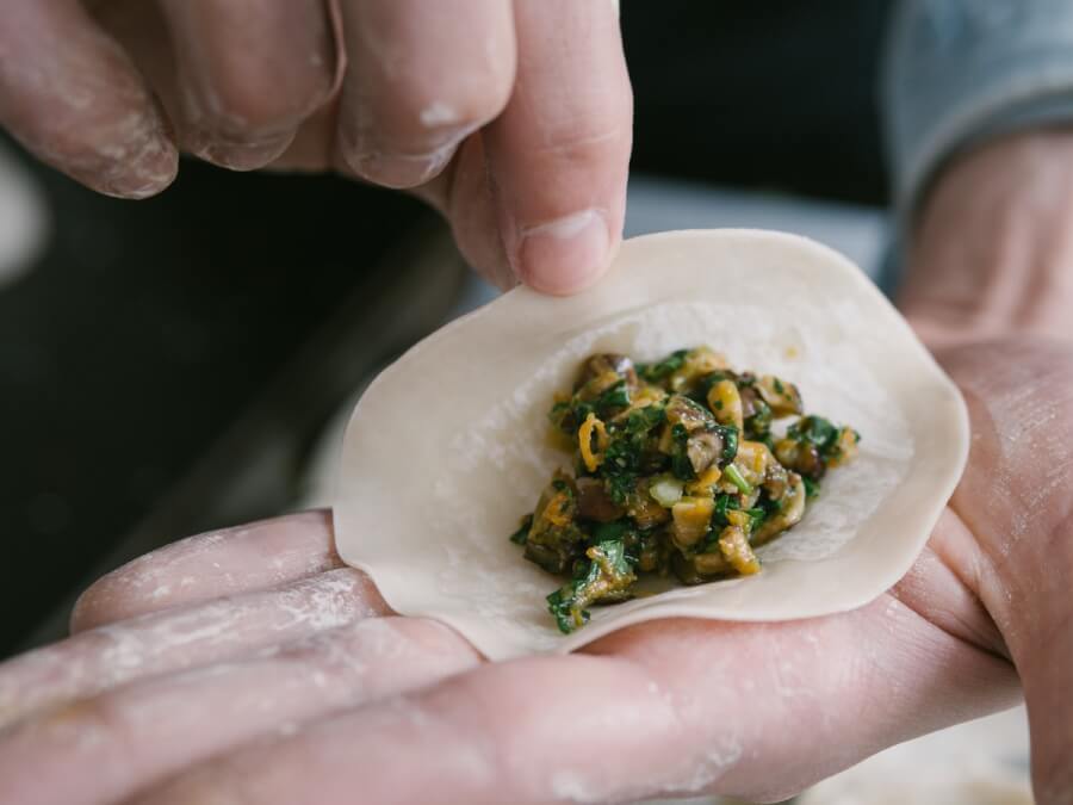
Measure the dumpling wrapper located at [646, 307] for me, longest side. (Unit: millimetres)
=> About 90 millimetres
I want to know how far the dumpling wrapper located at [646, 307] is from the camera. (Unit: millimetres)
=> About 250 millimetres
